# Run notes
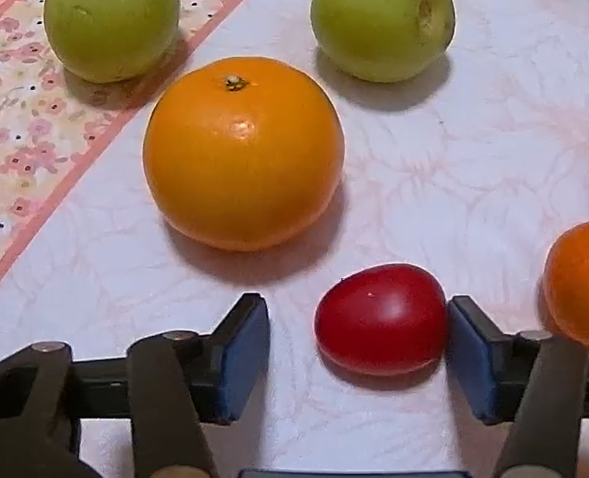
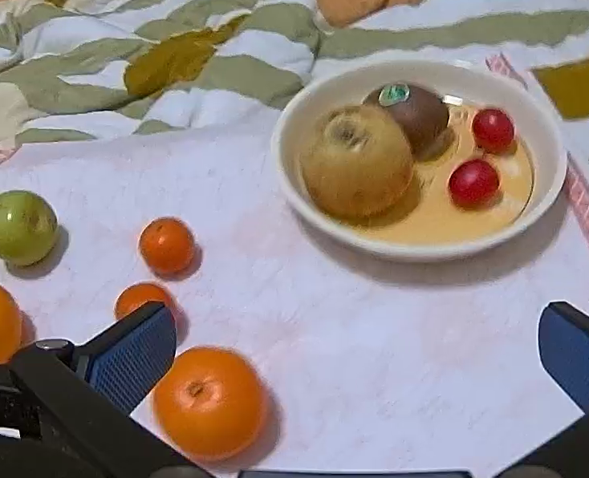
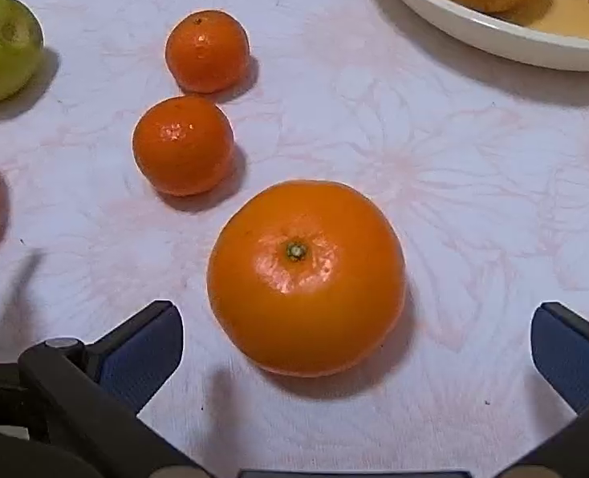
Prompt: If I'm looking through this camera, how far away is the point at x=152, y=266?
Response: 21.1 centimeters

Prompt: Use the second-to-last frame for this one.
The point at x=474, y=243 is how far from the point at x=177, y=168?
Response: 23.1 centimeters

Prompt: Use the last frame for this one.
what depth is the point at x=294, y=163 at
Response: 22.9 centimeters

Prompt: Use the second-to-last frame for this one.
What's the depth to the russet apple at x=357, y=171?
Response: 35.3 centimeters

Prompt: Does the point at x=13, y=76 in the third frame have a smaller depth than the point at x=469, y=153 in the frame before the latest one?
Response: Yes

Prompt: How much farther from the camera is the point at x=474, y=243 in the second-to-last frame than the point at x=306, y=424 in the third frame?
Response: 15.0 centimeters

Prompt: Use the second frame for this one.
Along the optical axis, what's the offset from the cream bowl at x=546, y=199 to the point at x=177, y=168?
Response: 10.7 centimeters

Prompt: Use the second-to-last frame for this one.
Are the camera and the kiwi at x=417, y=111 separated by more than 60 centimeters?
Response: No

